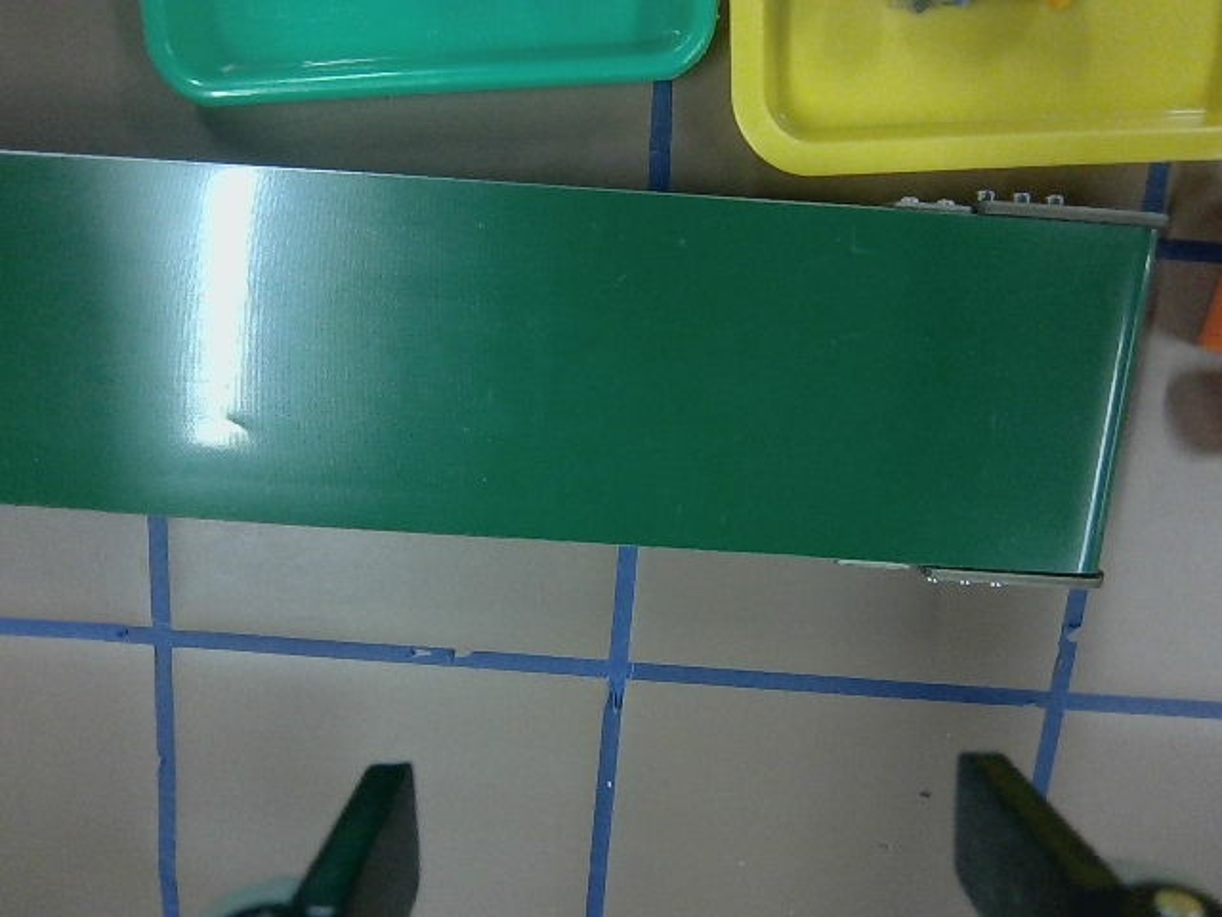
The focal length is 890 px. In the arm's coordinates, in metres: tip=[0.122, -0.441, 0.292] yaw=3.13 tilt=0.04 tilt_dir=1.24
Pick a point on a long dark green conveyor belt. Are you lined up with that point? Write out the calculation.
Long dark green conveyor belt: pixel (239, 342)
Going straight down, the gripper lands at: (649, 514)
Gap right in the image ≈ -0.171 m
Gap up in the image ≈ 0.078 m
Image right, in the arm's axes = (cos(yaw), sin(yaw)) = (cos(3.13), sin(3.13)) = (-1.000, 0.012)
Image up, in the arm's axes = (-sin(yaw), cos(yaw)) = (-0.012, -1.000)
Move = gap right · image right + gap up · image up = -0.171 · (-1.000, 0.012) + 0.078 · (-0.012, -1.000) = (0.170, -0.080) m
Goal = tip + move = (0.122, -0.441) + (0.170, -0.080) = (0.292, -0.521) m
Distance to move = √(0.170² + (-0.080)²) = 0.188 m
Lined up (within 0.02 m)? 0.188 ≥ 0.02, so no
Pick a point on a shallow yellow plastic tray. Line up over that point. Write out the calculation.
Shallow yellow plastic tray: pixel (846, 85)
Going straight down, the gripper lands at: (649, 514)
Gap right in the image ≈ 0.097 m
Gap up in the image ≈ 0.190 m
Image right, in the arm's axes = (cos(yaw), sin(yaw)) = (cos(3.13), sin(3.13)) = (-1.000, 0.012)
Image up, in the arm's axes = (-sin(yaw), cos(yaw)) = (-0.012, -1.000)
Move = gap right · image right + gap up · image up = 0.097 · (-1.000, 0.012) + 0.190 · (-0.012, -1.000) = (-0.099, -0.189) m
Goal = tip + move = (0.122, -0.441) + (-0.099, -0.189) = (0.023, -0.630) m
Distance to move = √((-0.099)² + (-0.189)²) = 0.213 m
Lined up already (within 0.02 m)? 0.213 ≥ 0.02, so no
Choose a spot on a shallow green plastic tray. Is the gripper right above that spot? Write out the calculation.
Shallow green plastic tray: pixel (226, 52)
Going straight down, the gripper lands at: (649, 514)
Gap right in the image ≈ -0.190 m
Gap up in the image ≈ 0.211 m
Image right, in the arm's axes = (cos(yaw), sin(yaw)) = (cos(3.13), sin(3.13)) = (-1.000, 0.012)
Image up, in the arm's axes = (-sin(yaw), cos(yaw)) = (-0.012, -1.000)
Move = gap right · image right + gap up · image up = -0.190 · (-1.000, 0.012) + 0.211 · (-0.012, -1.000) = (0.187, -0.213) m
Goal = tip + move = (0.122, -0.441) + (0.187, -0.213) = (0.309, -0.654) m
Distance to move = √(0.187² + (-0.213)²) = 0.283 m
Lined up (within 0.02 m)? 0.283 ≥ 0.02, so no
